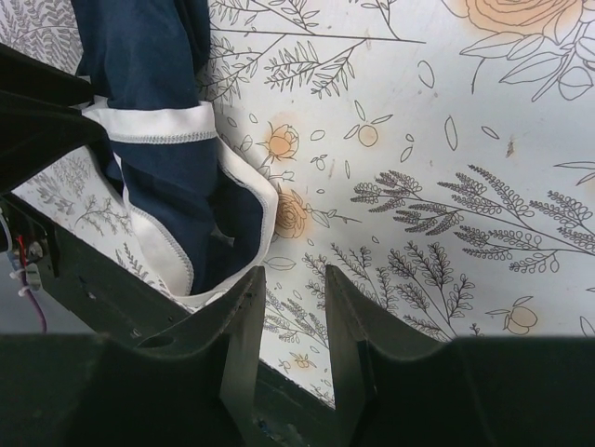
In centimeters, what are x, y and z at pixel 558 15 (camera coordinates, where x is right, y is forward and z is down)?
(8.1, 11.3, -6.6)

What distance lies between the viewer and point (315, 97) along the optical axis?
0.551ft

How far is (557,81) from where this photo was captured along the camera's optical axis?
0.388 ft

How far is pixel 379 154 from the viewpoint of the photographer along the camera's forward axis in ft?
0.523

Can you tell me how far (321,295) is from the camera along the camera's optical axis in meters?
0.205

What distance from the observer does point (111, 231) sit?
12.36 inches

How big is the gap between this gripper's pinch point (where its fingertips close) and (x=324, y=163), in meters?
0.059

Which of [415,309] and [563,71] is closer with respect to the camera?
[563,71]

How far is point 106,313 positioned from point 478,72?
388 mm

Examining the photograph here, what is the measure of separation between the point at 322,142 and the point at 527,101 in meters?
0.084

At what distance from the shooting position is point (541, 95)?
0.122 metres

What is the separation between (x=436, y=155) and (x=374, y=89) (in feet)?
0.124

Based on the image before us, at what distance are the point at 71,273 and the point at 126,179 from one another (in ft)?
0.917

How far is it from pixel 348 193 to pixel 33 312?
549 mm

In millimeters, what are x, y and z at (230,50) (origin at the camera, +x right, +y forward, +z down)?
(-35, 186, -90)

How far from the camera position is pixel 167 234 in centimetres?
17.4

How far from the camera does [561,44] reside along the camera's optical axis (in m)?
0.115

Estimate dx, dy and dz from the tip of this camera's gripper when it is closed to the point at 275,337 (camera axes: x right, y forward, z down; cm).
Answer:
(-1.3, 8.8, 5.2)

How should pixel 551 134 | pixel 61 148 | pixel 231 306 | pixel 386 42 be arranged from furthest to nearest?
1. pixel 61 148
2. pixel 386 42
3. pixel 551 134
4. pixel 231 306

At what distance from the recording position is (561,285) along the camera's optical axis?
13.6cm

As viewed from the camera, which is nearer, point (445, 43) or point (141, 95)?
point (445, 43)

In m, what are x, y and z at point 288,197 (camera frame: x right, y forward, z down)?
(-0.005, 0.195, -0.016)

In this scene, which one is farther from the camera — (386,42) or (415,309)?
(415,309)

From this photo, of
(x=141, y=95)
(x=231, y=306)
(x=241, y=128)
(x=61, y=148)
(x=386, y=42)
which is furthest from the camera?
(x=61, y=148)

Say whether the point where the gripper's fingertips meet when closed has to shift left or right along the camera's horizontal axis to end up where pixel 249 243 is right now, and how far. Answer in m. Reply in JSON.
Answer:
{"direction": "left", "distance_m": 0.025}

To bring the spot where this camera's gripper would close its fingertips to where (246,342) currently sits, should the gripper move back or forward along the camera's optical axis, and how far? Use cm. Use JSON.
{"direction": "back", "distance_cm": 5.2}

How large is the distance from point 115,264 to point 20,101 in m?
0.174
